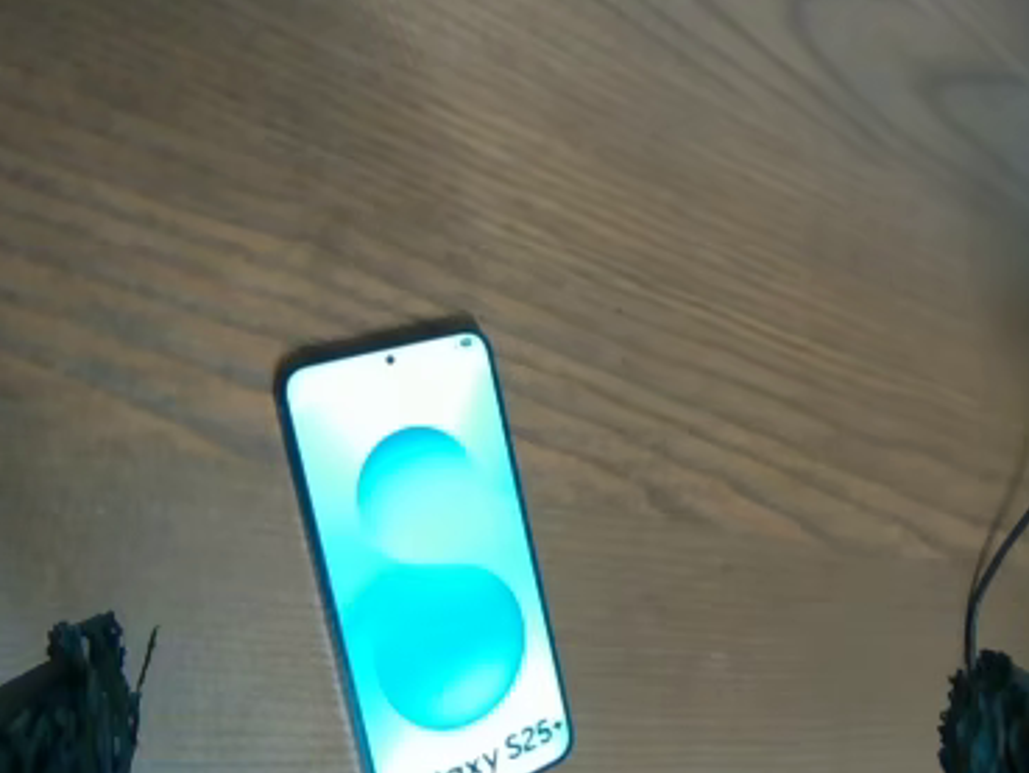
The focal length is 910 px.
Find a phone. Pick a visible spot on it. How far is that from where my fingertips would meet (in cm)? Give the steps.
Where the fingertips would meet: pixel (531, 713), depth ~ 9.5 cm
Phone: pixel (394, 417), depth ~ 29.3 cm
Ahead = object depth - fingertip depth = 29.3 - 9.5 = 19.8 cm
Right of the fingertips ~ -4.6 cm
Down from the fingertips ~ -2.6 cm
Total distance = sqrt(ahead**2 + right**2 + down**2) = sqrt(19.8**2 + (-4.6)**2 + (-2.6)**2) = 20.5 cm
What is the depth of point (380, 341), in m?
0.300
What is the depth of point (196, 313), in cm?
26.9
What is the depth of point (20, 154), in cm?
24.6
